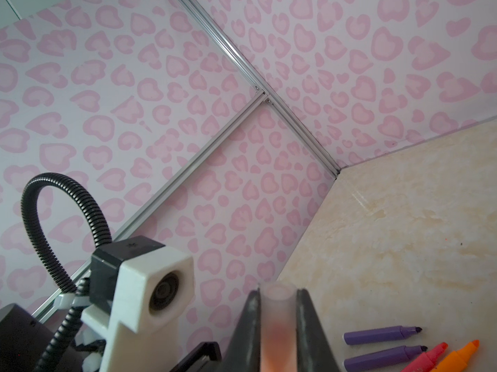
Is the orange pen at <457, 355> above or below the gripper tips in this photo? below
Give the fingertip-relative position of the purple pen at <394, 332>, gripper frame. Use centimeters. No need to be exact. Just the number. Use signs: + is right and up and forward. [16, -24, 13]
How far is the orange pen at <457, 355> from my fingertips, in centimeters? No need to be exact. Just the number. 29
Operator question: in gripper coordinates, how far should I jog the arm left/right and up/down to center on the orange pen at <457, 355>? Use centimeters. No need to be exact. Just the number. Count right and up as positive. [20, -20]
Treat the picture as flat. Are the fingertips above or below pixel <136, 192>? below
